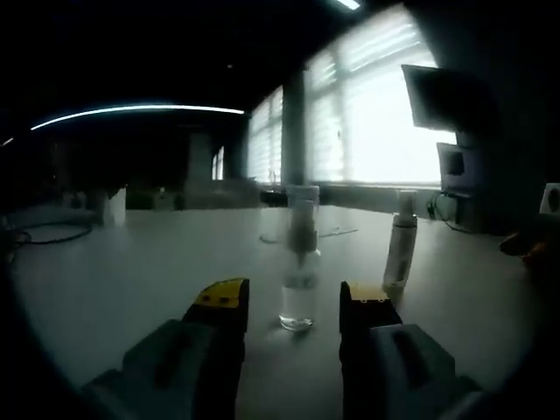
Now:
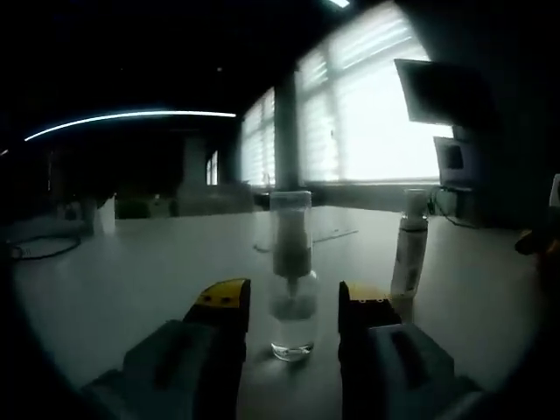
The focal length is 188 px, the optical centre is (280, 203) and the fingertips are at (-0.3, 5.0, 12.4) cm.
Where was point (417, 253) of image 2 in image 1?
[408, 246]
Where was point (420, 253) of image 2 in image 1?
[410, 246]
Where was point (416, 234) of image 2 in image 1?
[407, 230]
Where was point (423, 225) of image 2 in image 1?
[413, 222]
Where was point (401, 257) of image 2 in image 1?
[393, 250]
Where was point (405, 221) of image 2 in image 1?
[398, 218]
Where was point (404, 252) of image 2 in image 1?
[396, 246]
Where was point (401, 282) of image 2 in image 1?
[392, 272]
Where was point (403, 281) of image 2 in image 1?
[395, 272]
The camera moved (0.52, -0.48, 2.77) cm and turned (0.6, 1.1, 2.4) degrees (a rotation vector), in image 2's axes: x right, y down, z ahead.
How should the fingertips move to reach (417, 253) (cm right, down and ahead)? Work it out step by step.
Match in image 1: (408, 246)
Lens distortion: too large to triangulate
Depth by eye ≈ 14.4 cm
Right of the camera ≈ 13.7 cm
Down from the camera ≈ 4.9 cm
From the fingertips = (right, down, depth) − fingertips = (13.7, 4.9, 14.4) − (-0.3, 5.0, 12.4) = (14.0, -0.1, 2.0) cm
Between the fingers? no
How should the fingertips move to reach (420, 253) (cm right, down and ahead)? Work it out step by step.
Match in image 1: (410, 246)
Lens distortion: too large to triangulate
Depth by eye ≈ 14.4 cm
Right of the camera ≈ 14.1 cm
Down from the camera ≈ 5.0 cm
From the fingertips = (right, down, depth) − fingertips = (14.1, 5.0, 14.4) − (-0.3, 5.0, 12.4) = (14.4, 0.0, 2.0) cm
Between the fingers? no
